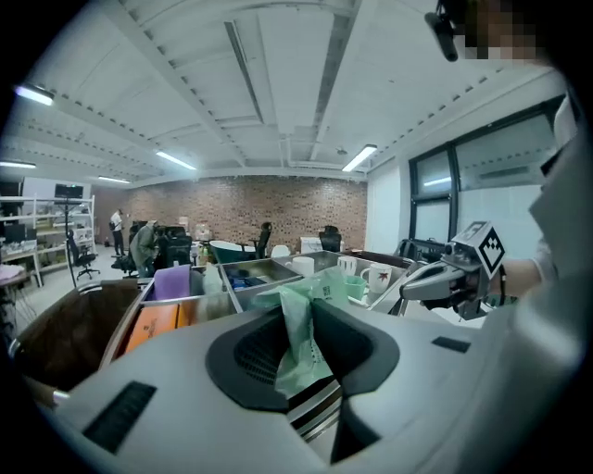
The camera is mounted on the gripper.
which nearer the point at (x=257, y=108) or the packet at pixel (x=298, y=332) = packet at pixel (x=298, y=332)
which nearer the point at (x=258, y=108) or the point at (x=413, y=174) = point at (x=258, y=108)
depth of the point at (x=246, y=242) (feet) = 10.7
the point at (x=233, y=218) depth (from camera) (feet) = 11.7
estimated depth of the point at (x=374, y=213) (feet) = 11.2
line length the packet at pixel (x=298, y=332) to the point at (x=246, y=242) (feet) = 11.2
distance from camera to the point at (x=346, y=201) (feet) = 12.3
